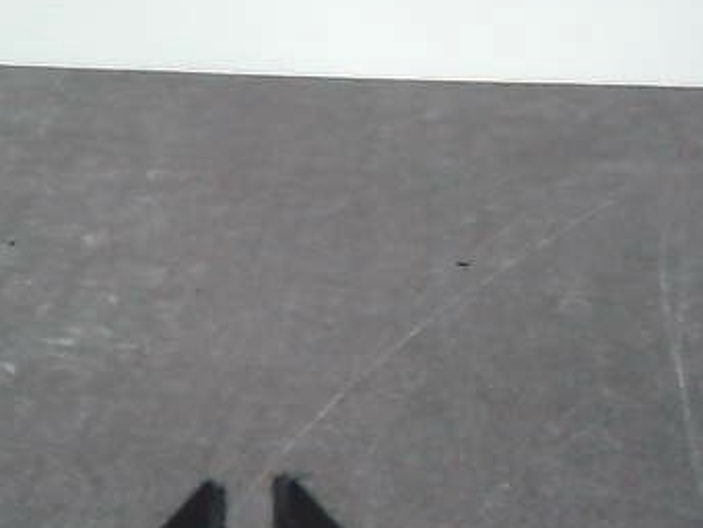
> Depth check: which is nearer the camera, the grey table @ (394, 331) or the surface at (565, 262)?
The grey table @ (394, 331)
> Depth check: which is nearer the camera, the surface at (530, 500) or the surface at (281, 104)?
The surface at (530, 500)
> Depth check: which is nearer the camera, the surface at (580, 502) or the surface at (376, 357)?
The surface at (580, 502)
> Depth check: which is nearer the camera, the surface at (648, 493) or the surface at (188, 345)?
The surface at (648, 493)
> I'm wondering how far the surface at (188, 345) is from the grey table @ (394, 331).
90 mm
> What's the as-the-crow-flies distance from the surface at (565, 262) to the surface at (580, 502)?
174 mm
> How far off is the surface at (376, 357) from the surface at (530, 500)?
93 mm
